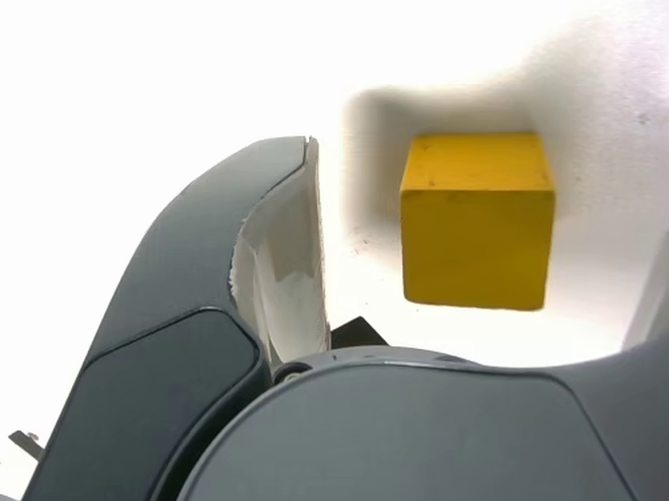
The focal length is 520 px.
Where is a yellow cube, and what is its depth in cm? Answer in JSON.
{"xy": [475, 191], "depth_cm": 13.8}
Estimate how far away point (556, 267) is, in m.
0.186
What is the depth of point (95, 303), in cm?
26.3
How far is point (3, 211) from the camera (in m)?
0.248
